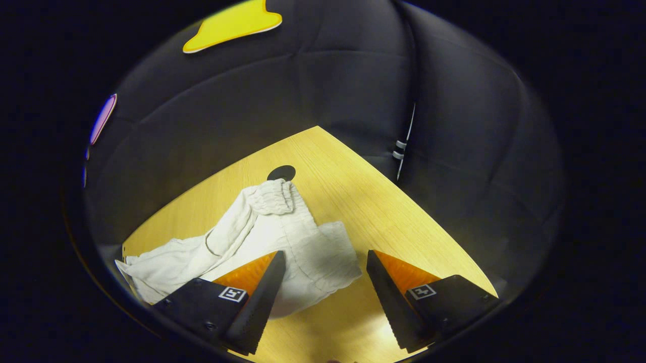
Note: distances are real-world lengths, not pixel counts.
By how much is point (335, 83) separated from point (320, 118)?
9.9cm

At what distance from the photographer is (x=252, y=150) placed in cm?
32.8

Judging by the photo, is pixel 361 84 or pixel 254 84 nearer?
pixel 254 84

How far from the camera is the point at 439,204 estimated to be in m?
0.371

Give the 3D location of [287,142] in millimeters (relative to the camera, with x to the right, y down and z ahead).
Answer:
(-79, -104, 330)

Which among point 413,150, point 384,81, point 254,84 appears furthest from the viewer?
point 413,150

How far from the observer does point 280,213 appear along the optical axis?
198mm

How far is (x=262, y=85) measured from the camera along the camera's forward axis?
0.218 m

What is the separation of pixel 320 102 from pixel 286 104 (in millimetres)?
74

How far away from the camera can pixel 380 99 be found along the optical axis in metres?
0.324

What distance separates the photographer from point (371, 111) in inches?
13.77

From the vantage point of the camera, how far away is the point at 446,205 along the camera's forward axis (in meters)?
0.351

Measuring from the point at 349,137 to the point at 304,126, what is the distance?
4.97 inches

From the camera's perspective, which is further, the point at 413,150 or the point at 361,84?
the point at 413,150

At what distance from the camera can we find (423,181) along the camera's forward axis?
0.392 m

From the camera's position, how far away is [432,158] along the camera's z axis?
0.343 meters

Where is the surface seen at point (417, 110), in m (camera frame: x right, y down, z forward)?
(0.229, -0.209, 0.308)

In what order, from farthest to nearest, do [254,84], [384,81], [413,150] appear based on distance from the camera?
[413,150]
[384,81]
[254,84]

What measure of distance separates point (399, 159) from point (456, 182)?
186 mm

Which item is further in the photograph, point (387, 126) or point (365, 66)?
point (387, 126)

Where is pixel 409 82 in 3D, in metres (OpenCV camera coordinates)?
(0.211, -0.287, 0.278)

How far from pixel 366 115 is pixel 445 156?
23.0cm

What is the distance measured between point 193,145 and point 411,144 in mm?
515
